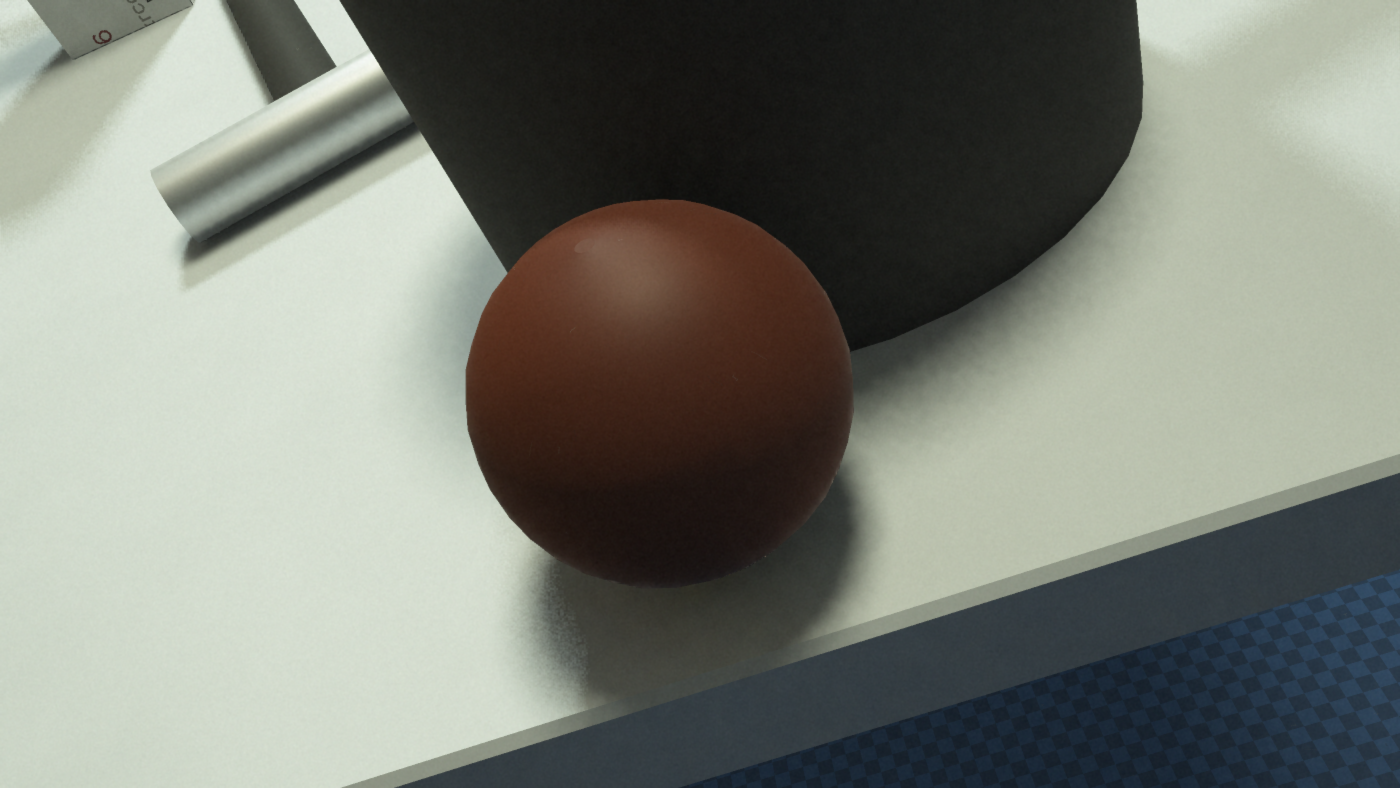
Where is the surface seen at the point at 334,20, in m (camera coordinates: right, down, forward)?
(-0.152, -0.155, 0.506)

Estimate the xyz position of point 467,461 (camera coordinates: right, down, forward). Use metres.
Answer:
(-0.052, 0.015, 0.271)

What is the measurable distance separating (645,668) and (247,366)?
0.571 ft

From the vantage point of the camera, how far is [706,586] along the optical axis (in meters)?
0.222

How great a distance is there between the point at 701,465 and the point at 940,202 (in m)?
0.084

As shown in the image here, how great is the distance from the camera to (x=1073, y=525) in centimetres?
20.4

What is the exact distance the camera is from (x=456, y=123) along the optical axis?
0.784ft

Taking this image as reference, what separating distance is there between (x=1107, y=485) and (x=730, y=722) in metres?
0.077

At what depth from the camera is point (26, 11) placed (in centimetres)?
69.5

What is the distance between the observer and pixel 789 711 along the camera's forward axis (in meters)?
0.215

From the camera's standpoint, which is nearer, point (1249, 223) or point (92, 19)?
point (1249, 223)

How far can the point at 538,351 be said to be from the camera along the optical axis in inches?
7.25

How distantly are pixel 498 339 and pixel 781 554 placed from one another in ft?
0.220

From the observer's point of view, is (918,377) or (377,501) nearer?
(918,377)

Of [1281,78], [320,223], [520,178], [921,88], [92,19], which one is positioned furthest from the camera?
[92,19]

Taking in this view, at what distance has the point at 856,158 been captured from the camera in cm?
22.2

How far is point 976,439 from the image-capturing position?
8.85 inches

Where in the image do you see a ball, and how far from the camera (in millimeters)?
(659,393), 178 millimeters
